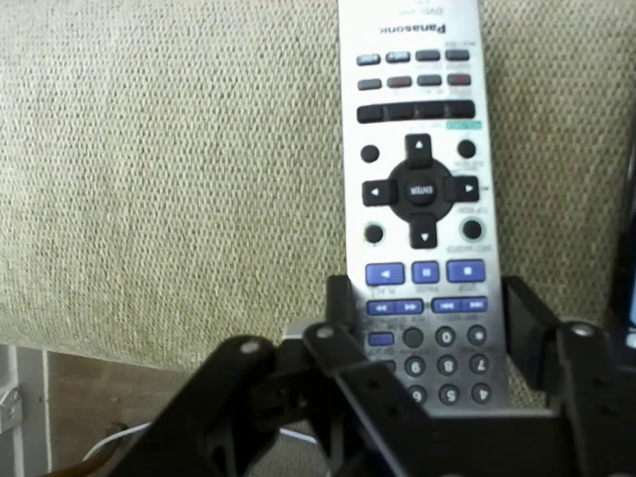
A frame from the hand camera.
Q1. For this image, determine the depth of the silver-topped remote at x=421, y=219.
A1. 167 millimeters

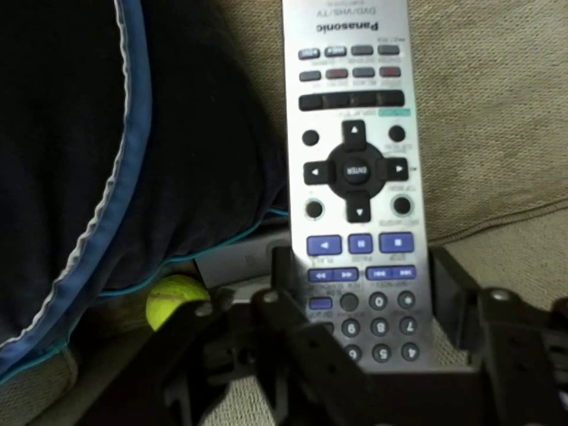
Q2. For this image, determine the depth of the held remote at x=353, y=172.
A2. 169 millimeters

